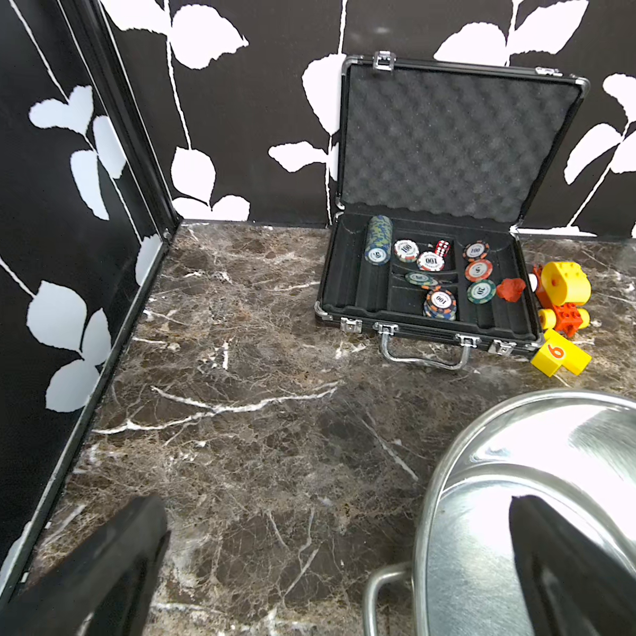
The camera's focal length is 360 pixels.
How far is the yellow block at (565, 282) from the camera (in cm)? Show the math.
Physical size ~ 5.3 cm
Endpoints: (565, 262), (566, 303)
Size in pixels = sqrt((566 - 565)**2 + (303 - 262)**2) = 41 px
Distance = focal length * physical size / size in pixels = 360 * 5.3 / 41 = 46.5 cm
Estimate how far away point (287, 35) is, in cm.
45.1
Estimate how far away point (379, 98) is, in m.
0.474
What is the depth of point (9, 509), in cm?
36.5
